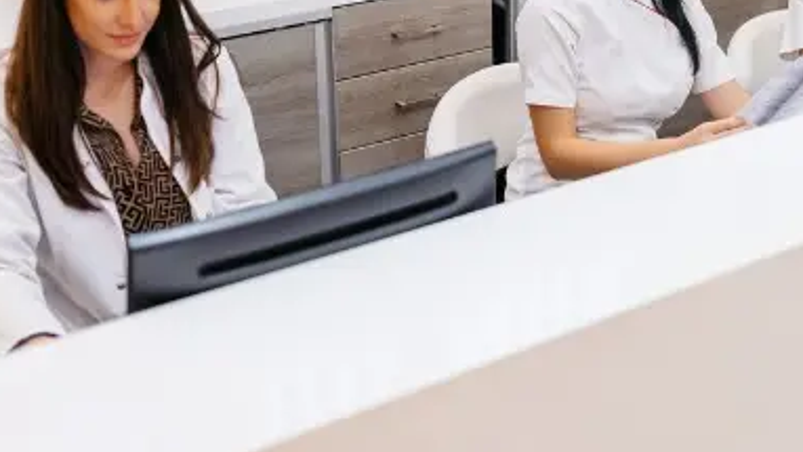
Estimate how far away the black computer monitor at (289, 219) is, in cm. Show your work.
Edge pixels: (127, 276), (497, 170)
Real size ≈ 37.8 cm
Size in the image = sqrt((497 - 127)^2 + (276 - 170)^2) = 385 px
Focal length ≈ 1470 px
Depth = focal length * real size / size in the image = 1470 * 37.8 / 385 = 144.3 cm
